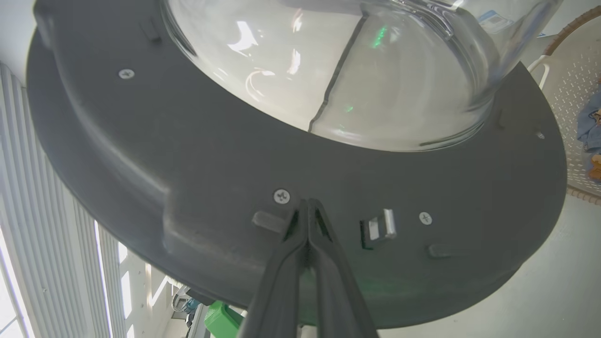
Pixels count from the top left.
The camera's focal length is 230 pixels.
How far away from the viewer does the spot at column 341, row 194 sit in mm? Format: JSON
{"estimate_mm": 112}
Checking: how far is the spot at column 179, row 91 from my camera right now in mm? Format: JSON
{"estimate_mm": 120}
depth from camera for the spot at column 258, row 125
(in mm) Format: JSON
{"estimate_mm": 116}
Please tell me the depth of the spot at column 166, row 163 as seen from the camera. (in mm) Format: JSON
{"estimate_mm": 103}
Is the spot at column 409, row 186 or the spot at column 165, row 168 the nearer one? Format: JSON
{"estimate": "spot at column 165, row 168"}
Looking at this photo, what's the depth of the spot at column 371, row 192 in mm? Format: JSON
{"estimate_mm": 116}
